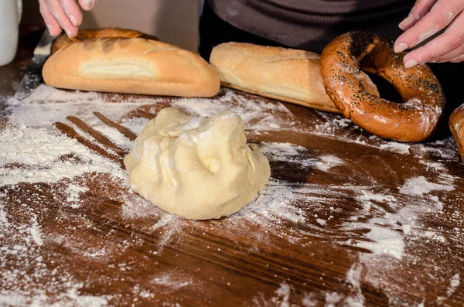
* **nearer to lens (the crusty bread loaf at pixel (131,68) / the raw dough at pixel (196,165)):** raw dough
* **greater camera distance (the spot at (424,104), the spot at (160,241)):** spot at (424,104)
* **the bread ring at pixel (373,106) distance from viewpoint (centimeters):** 95.8
